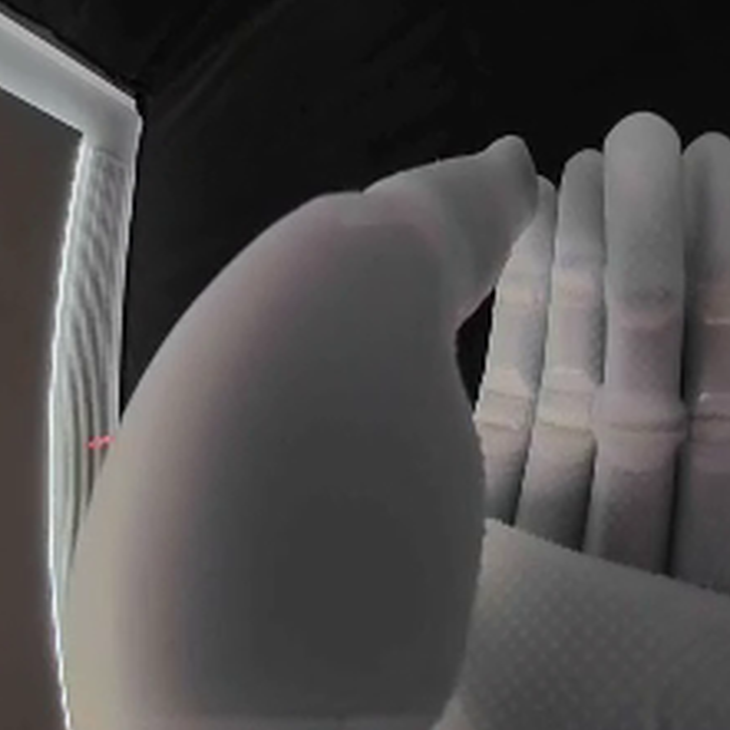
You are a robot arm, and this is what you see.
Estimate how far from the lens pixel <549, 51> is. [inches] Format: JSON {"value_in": 25.7}
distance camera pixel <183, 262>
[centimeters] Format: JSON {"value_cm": 120.6}
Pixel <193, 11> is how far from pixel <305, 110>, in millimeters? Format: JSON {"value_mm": 681}
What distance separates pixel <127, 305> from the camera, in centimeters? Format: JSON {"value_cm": 137.3}
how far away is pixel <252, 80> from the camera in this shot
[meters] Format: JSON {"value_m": 1.110}
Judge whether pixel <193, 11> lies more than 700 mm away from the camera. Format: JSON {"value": true}
